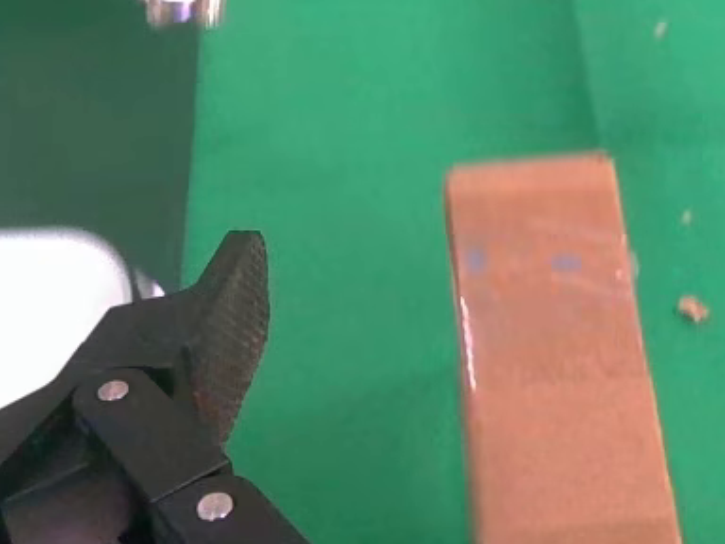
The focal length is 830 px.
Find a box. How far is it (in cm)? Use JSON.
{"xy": [554, 356], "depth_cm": 22.8}
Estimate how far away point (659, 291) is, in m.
0.474
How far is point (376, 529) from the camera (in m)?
0.436
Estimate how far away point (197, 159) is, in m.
0.540
